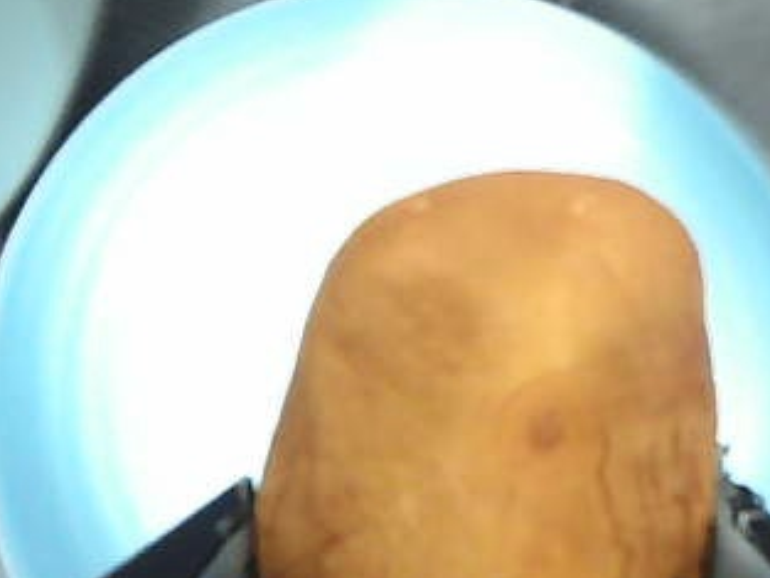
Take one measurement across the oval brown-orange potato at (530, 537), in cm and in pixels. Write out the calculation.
Physical span ≈ 4.8 cm
Endpoints: (256, 519), (710, 549)
Apparent span = √((710 - 256)² + (549 - 519)²) = 455 px
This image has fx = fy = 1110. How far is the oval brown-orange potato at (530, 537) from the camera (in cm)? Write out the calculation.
Distance = focal length · physical span / apparent span = 1110 · 4.8 / 455 = 11.7 cm
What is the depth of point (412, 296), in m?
0.117
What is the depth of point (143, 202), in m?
0.268
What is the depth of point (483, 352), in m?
0.113
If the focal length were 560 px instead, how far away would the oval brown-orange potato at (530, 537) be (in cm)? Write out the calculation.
Distance = focal length · physical span / apparent span = 560 · 4.8 / 455 = 5.9 cm
